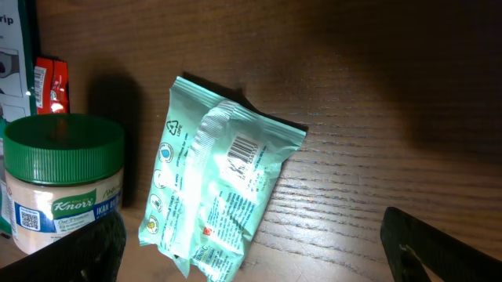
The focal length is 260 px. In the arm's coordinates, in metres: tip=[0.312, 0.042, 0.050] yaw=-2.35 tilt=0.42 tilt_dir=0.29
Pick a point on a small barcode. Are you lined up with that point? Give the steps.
Small barcode: at (243, 151)
Going straight down, the gripper lands at: (288, 175)
Gap right in the picture ≈ -0.021 m
Gap up in the picture ≈ 0.017 m
Picture right, in the arm's axes = (cos(yaw), sin(yaw)) = (cos(-2.35), sin(-2.35)) = (-0.703, -0.711)
Picture up, in the arm's axes = (-sin(yaw), cos(yaw)) = (0.711, -0.703)
Move = gap right × picture right + gap up × picture up = -0.021 × (-0.703, -0.711) + 0.017 × (0.711, -0.703) = (0.027, 0.003) m
Target = tip + move = (0.312, 0.042) + (0.027, 0.003) = (0.339, 0.045) m
Distance to move = √(0.027² + 0.003²) = 0.027 m
Lined up (within 0.02 m)? 0.027 ≥ 0.02, so no
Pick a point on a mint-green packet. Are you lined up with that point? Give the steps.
Mint-green packet: at (225, 148)
Going straight down, the gripper lands at: (288, 175)
Gap right in the picture ≈ -0.031 m
Gap up in the picture ≈ 0.019 m
Picture right, in the arm's axes = (cos(yaw), sin(yaw)) = (cos(-2.35), sin(-2.35)) = (-0.703, -0.711)
Picture up, in the arm's axes = (-sin(yaw), cos(yaw)) = (0.711, -0.703)
Move = gap right × picture right + gap up × picture up = -0.031 × (-0.703, -0.711) + 0.019 × (0.711, -0.703) = (0.035, 0.009) m
Target = tip + move = (0.312, 0.042) + (0.035, 0.009) = (0.347, 0.051) m
Distance to move = √(0.035² + 0.009²) = 0.036 m
Lined up (within 0.02 m)? 0.036 ≥ 0.02, so no
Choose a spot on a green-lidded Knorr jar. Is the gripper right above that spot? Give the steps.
Green-lidded Knorr jar: at (63, 148)
Going straight down, the gripper lands at: (288, 175)
Gap right in the picture ≈ -0.119 m
Gap up in the picture ≈ 0.017 m
Picture right, in the arm's axes = (cos(yaw), sin(yaw)) = (cos(-2.35), sin(-2.35)) = (-0.703, -0.711)
Picture up, in the arm's axes = (-sin(yaw), cos(yaw)) = (0.711, -0.703)
Move = gap right × picture right + gap up × picture up = -0.119 × (-0.703, -0.711) + 0.017 × (0.711, -0.703) = (0.096, 0.073) m
Target = tip + move = (0.312, 0.042) + (0.096, 0.073) = (0.408, 0.115) m
Distance to move = √(0.096² + 0.073²) = 0.121 m
Lined up (within 0.02 m)? 0.121 ≥ 0.02, so no
